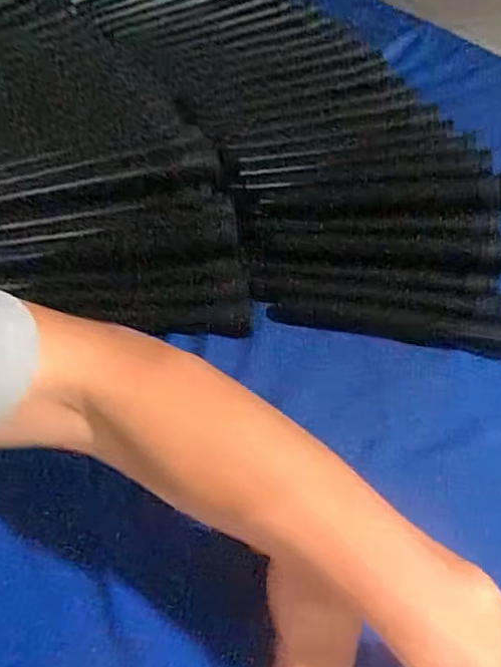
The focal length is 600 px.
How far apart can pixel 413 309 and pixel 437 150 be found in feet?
0.598

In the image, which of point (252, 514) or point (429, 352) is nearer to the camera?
point (252, 514)

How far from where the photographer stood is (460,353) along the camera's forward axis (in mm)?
536

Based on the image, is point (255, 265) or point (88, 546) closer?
point (88, 546)

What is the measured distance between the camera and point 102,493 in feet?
1.467

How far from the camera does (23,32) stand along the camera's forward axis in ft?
3.157

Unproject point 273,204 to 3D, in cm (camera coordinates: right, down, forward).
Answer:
(2.9, -12.1, 62.3)

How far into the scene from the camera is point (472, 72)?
3.240 ft

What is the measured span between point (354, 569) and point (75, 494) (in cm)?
25.5

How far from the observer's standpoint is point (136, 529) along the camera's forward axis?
0.438 metres

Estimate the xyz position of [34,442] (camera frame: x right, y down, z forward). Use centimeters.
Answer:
(-10.5, 5.8, 32.0)

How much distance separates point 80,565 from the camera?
43.0 cm

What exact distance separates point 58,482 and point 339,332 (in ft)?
0.906

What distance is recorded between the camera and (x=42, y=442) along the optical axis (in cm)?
32.1

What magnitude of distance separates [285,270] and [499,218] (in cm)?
20.8

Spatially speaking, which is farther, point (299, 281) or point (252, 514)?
point (299, 281)

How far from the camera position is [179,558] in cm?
42.4

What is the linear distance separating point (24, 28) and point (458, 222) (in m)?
0.693

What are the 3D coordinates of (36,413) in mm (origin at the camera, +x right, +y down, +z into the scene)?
(-100, 42, 309)

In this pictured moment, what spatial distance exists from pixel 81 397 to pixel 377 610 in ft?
0.568

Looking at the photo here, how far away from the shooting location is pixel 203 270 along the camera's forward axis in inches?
24.50

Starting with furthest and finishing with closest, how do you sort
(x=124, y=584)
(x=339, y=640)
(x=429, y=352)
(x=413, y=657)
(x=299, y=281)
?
(x=299, y=281) → (x=429, y=352) → (x=124, y=584) → (x=339, y=640) → (x=413, y=657)

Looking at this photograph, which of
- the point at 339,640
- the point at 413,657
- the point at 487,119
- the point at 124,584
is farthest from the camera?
the point at 487,119
